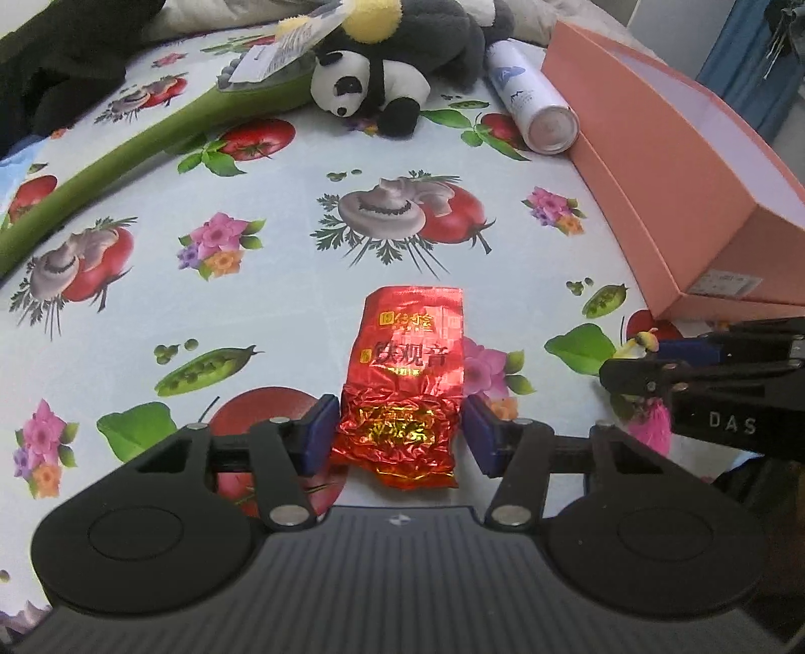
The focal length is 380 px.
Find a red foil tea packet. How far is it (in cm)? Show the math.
Pixel: (410, 372)
Edges: (345, 382), (463, 391)
Apparent span = √((463 - 345)² + (391 - 382)²) = 118 px
Real span ≈ 5.1 cm
Distance from the camera = focal length · real span / apparent span = 380 · 5.1 / 118 = 16.4 cm
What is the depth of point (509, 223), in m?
0.262
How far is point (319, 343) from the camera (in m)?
0.193
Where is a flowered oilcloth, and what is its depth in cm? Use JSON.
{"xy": [282, 292], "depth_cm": 20.6}
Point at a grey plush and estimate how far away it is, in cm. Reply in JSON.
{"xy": [432, 35], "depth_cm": 27.6}
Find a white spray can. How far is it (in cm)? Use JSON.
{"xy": [533, 105], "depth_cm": 29.7}
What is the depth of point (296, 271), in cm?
21.6
